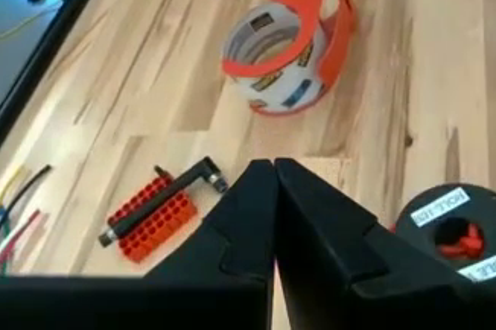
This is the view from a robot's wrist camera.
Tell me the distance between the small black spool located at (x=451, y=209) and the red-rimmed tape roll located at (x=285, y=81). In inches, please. 6.1 inches.
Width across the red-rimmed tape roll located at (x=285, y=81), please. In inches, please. 3.5 inches.
